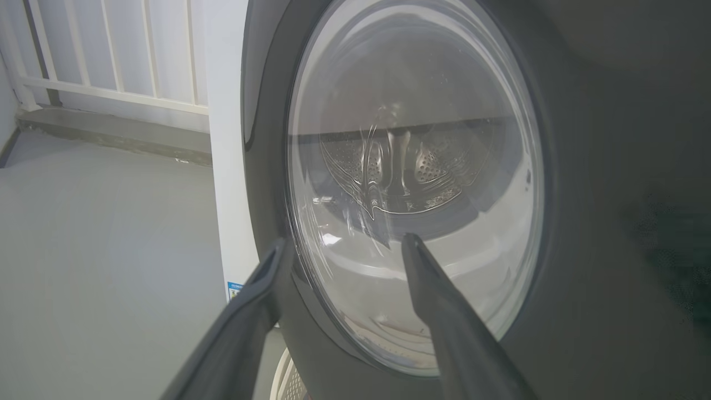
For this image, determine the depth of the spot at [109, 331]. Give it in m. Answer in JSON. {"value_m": 0.521}
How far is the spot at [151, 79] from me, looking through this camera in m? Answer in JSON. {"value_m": 1.067}
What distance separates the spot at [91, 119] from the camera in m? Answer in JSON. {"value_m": 1.162}
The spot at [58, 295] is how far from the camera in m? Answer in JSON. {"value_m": 0.559}
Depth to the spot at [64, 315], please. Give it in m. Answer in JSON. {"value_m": 0.526}
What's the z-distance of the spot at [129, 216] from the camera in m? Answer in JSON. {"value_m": 0.810}
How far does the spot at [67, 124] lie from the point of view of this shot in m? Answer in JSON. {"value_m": 1.091}
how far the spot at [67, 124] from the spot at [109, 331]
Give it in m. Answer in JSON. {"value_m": 1.071}
